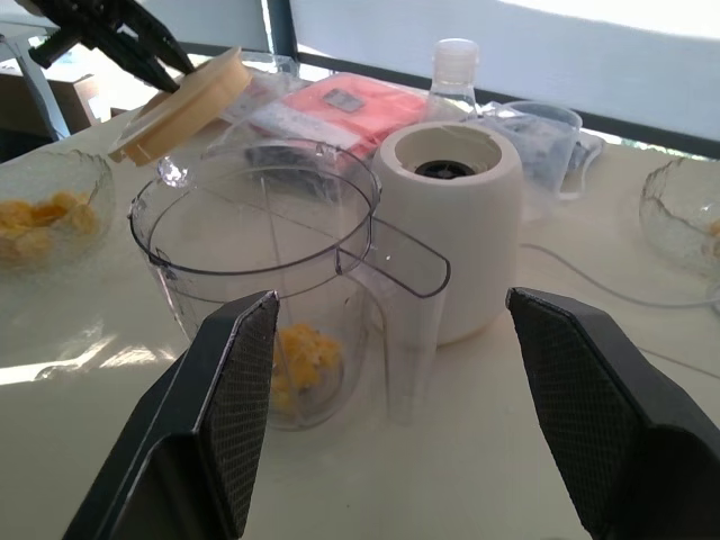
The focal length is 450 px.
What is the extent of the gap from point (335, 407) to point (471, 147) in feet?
0.739

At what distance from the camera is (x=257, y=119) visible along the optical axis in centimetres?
60.1

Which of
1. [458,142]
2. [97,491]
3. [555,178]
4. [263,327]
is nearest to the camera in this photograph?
[97,491]

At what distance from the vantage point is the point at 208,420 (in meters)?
0.059

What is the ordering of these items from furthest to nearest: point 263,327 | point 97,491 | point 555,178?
point 555,178 > point 263,327 > point 97,491

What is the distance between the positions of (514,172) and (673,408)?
0.276m

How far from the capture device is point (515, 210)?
1.032 feet

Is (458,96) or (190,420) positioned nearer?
(190,420)

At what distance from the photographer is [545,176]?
499 millimetres

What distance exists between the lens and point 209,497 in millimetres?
61

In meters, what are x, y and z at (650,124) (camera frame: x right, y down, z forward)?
(0.516, -0.254, 0.766)

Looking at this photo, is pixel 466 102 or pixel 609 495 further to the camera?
pixel 466 102

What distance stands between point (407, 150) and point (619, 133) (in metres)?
0.643

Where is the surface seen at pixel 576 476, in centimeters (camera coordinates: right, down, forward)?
(3.6, 3.4, 7.2)

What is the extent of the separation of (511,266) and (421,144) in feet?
0.383

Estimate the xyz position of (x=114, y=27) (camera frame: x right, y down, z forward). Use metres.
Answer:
(-0.206, -0.209, 0.379)

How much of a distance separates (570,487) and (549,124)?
2.013 ft

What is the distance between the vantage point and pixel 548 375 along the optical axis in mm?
81

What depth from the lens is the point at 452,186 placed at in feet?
0.960

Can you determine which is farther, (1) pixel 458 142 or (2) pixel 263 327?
(1) pixel 458 142

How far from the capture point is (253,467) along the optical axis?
77mm

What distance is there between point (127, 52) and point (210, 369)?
409mm

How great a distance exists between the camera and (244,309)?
0.270 feet
